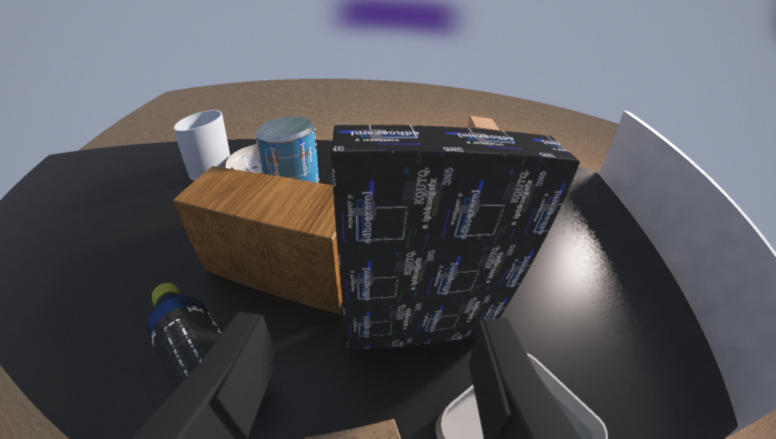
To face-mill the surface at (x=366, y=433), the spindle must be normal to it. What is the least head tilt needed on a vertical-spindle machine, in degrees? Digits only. 0
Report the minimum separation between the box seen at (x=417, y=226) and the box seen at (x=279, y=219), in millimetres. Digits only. 8
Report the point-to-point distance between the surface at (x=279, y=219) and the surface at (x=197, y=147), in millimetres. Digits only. 293
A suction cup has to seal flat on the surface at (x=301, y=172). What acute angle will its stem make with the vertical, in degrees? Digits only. 90
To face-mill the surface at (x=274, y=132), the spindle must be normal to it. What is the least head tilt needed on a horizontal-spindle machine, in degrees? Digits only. 89
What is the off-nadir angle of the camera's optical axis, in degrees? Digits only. 50
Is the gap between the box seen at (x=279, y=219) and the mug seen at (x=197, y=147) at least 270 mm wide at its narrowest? No
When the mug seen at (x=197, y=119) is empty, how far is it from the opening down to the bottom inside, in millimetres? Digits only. 88
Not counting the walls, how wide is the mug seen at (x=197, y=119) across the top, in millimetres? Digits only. 80
